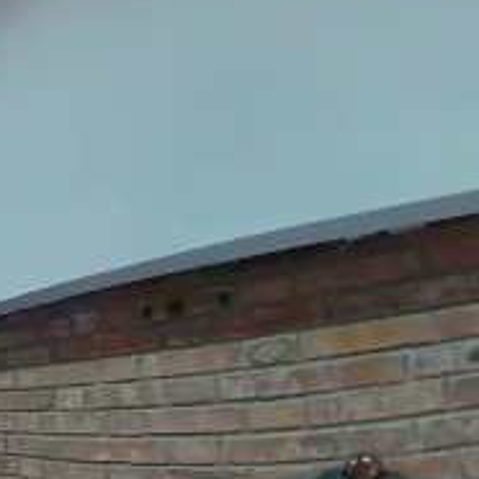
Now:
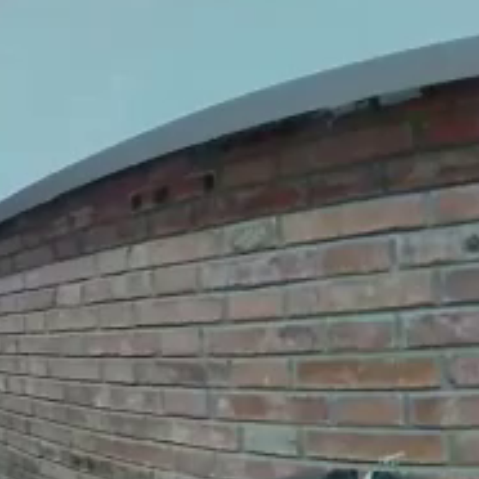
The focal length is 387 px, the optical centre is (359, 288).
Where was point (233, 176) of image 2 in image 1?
[250, 293]
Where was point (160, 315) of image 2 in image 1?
[175, 424]
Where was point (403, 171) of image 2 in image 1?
[411, 293]
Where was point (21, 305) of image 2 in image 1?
[12, 403]
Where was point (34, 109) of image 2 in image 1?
[41, 212]
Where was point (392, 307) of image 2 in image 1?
[408, 414]
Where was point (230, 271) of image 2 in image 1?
[249, 383]
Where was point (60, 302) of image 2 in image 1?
[59, 405]
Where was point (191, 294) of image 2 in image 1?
[209, 405]
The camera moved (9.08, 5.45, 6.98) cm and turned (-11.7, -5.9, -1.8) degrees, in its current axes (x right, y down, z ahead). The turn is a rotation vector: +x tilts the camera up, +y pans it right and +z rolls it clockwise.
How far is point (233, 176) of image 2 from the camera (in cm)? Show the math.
Same point in image 1: (250, 293)
Lens distortion: too large to triangulate
Depth by eye ≈ 64.4 cm
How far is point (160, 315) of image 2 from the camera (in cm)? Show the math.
Same point in image 1: (175, 424)
Lens distortion: too large to triangulate
Depth by eye ≈ 69.5 cm
